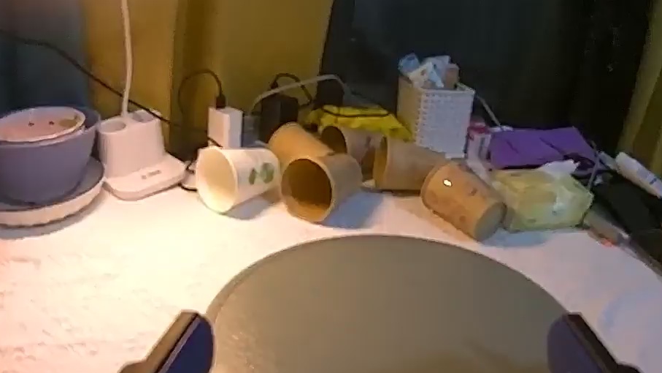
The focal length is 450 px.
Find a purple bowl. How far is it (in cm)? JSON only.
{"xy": [41, 172], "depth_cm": 37.1}
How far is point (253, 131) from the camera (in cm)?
60.7
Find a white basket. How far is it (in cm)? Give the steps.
Location: (438, 115)
Edges: (397, 113), (470, 122)
Span in the image = √((470 - 397)² + (122 - 113)²) = 74 px
Actual span ≈ 11.8 cm
Distance from the camera = focal length × actual span / span in the image = 450 × 11.8 / 74 = 71.8 cm
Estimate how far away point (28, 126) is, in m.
0.416
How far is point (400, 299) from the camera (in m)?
0.381
